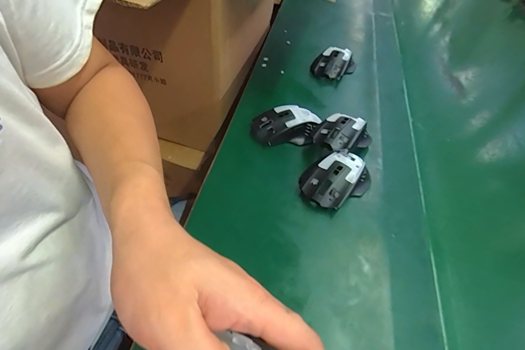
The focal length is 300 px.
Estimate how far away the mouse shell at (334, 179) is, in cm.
41.3
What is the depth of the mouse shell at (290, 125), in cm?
48.5
